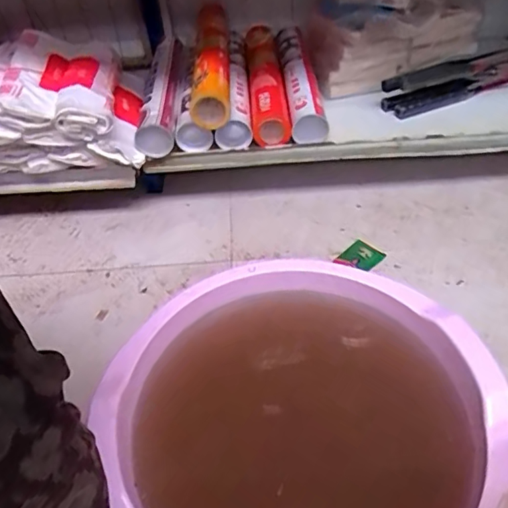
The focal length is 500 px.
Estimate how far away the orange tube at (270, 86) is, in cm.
96.9
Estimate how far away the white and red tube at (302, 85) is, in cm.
96.0
